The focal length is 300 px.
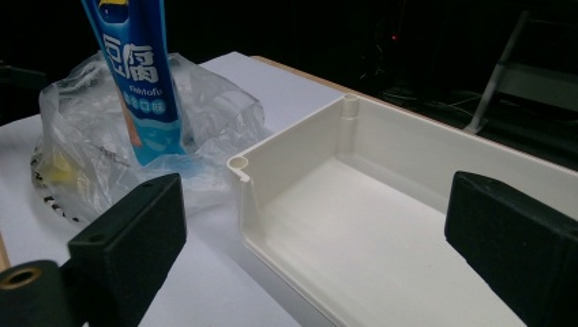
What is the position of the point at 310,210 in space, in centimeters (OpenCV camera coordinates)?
(2.4, 5.1, 32.3)

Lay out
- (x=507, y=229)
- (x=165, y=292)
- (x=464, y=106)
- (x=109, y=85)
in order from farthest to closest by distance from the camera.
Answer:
1. (x=464, y=106)
2. (x=109, y=85)
3. (x=165, y=292)
4. (x=507, y=229)

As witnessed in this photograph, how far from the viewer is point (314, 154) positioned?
1.166 feet

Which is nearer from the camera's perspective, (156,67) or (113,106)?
(156,67)

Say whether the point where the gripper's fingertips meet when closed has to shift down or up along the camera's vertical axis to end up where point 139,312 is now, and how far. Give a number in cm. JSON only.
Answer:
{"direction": "down", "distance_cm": 2.6}

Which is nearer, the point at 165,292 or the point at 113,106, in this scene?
the point at 165,292

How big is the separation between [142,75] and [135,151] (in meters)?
0.12

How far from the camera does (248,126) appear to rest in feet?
1.10

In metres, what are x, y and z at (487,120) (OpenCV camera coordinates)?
(1.023, -0.220, 1.514)

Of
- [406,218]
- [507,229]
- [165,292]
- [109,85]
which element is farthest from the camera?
[109,85]

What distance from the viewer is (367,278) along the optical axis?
0.863ft

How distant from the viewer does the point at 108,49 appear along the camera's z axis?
294 millimetres

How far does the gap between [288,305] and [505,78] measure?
1639 mm

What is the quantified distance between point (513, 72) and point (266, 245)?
5.290 feet

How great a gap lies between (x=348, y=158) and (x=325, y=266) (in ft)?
0.53

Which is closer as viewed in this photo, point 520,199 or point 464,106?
point 520,199

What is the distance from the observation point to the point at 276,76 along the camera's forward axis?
606mm

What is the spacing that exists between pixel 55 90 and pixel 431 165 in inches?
17.56

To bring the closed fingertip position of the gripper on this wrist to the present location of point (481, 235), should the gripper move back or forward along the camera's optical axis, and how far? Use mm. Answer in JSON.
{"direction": "back", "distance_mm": 33}

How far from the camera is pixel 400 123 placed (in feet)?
1.08

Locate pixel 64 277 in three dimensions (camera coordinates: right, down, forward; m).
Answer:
(-0.042, 0.021, 0.055)

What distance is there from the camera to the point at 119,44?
0.919 ft

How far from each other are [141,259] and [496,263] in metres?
0.09

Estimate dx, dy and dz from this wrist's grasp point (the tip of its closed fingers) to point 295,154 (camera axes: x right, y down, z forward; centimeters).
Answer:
(-0.1, -1.6, 21.5)

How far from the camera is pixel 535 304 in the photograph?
0.215 feet

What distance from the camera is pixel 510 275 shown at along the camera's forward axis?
0.234 feet

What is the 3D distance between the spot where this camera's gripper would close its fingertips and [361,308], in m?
0.18
